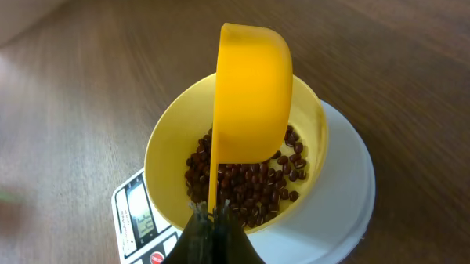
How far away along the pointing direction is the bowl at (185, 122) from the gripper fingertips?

About 0.113 m.

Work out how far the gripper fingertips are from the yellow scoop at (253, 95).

About 0.052 m.

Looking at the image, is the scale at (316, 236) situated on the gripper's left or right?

Right.

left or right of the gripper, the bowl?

Left.

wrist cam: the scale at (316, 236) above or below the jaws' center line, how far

Down 0.056 m.

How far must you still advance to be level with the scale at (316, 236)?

About 0.039 m.

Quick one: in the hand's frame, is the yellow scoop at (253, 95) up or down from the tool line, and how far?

Up 0.036 m.

